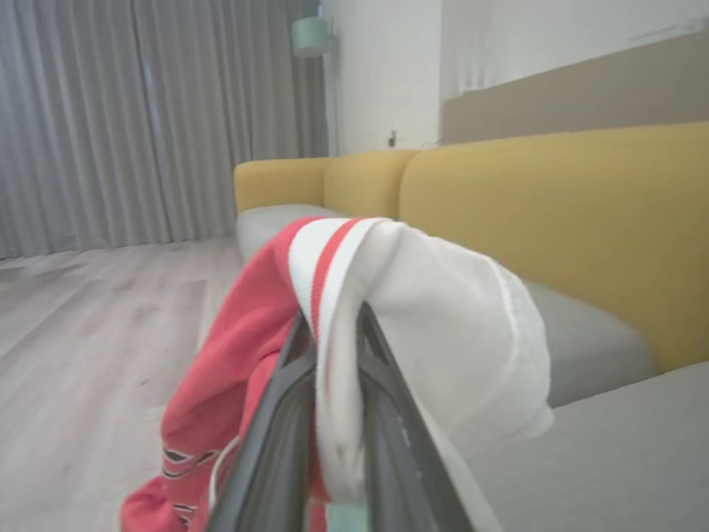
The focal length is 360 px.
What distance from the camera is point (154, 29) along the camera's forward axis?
2.87 metres

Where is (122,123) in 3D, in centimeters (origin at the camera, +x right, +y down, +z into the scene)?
(-194.0, -120.1, 293.4)

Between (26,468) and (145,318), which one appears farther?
(145,318)

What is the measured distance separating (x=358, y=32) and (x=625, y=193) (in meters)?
2.44

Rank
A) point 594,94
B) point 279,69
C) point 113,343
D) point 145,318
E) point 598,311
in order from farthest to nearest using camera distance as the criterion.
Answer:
point 279,69
point 145,318
point 113,343
point 594,94
point 598,311

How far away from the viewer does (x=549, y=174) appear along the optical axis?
85.6 cm

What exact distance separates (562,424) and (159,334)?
57.15 inches

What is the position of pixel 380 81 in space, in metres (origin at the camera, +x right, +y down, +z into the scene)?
(0.165, -1.162, 2.333)

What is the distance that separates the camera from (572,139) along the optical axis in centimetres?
87.0

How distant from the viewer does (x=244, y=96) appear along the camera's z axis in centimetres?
321.1

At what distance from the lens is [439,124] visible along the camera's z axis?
1.79m

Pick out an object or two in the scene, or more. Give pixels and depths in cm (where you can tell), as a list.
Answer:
- yellow backrest (600, 222): 73.7 cm
- pale wooden floor (46, 332): 143.3 cm
- garment (452, 326)

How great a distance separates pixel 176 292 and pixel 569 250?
1.79 m

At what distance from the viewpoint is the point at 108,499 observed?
0.68m

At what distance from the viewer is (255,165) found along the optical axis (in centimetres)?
257.5

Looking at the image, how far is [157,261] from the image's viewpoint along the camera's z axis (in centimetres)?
253.5

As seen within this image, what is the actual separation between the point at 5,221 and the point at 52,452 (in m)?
3.05

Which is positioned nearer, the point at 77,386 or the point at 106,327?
the point at 77,386
